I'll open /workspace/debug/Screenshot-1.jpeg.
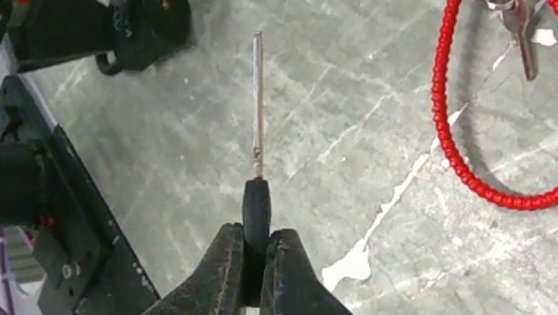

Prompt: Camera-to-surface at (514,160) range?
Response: ~9.3 inches

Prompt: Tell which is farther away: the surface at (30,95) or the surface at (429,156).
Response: the surface at (30,95)

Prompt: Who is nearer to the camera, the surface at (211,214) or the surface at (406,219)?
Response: the surface at (406,219)

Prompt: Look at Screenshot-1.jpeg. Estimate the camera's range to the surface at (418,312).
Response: ~10.4 inches

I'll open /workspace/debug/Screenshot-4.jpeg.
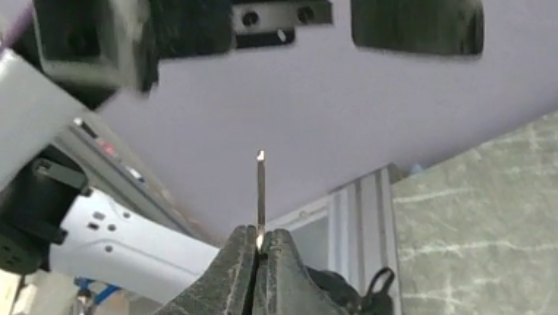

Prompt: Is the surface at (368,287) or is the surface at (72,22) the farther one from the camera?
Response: the surface at (368,287)

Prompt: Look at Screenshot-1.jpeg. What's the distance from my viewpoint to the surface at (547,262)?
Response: ~8.9 inches

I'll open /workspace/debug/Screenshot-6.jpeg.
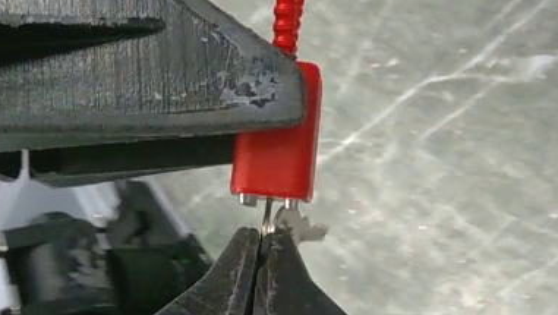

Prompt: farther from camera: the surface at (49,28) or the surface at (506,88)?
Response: the surface at (506,88)

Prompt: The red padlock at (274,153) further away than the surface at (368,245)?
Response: no

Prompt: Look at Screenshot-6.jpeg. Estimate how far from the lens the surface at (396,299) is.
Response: ~15.7 inches

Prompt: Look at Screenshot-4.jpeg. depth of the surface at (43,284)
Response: ~125.9 inches

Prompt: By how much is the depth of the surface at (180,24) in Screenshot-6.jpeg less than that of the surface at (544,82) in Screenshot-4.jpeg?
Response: 23.0 inches

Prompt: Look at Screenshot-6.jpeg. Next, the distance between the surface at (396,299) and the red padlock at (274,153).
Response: ~11.2 inches

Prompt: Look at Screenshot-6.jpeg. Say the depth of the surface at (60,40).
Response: ~5.4 inches

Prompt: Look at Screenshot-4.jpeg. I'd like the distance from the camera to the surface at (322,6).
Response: ~8.9 inches

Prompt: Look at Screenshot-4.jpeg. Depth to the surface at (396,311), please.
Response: ~25.9 inches

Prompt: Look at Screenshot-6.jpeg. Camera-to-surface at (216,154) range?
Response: ~6.6 inches

